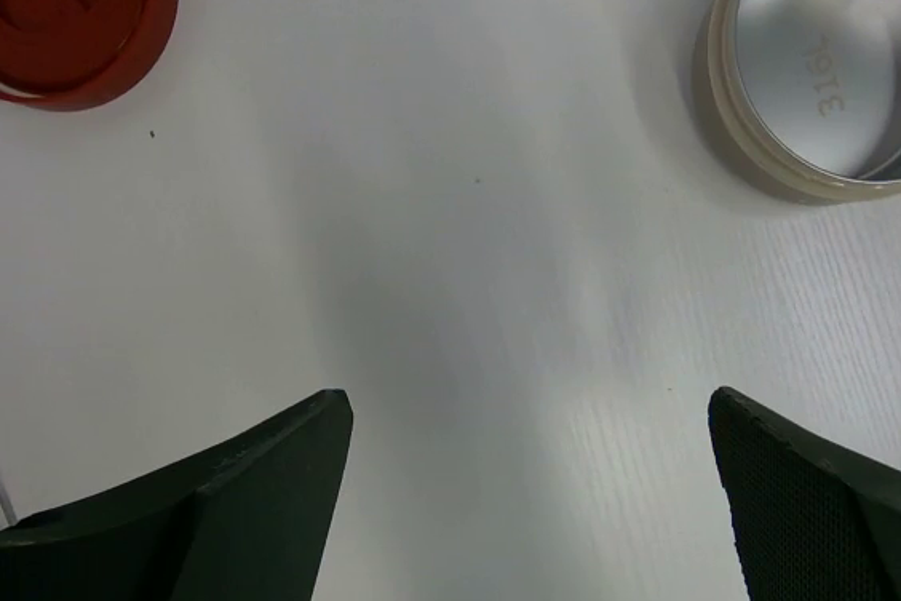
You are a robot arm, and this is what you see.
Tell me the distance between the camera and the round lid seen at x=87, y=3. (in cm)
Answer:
25.0 centimetres.
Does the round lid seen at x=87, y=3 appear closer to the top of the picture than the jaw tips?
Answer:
Yes.
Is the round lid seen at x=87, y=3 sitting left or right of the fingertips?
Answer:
Left.
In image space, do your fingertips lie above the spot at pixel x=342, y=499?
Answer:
Yes.
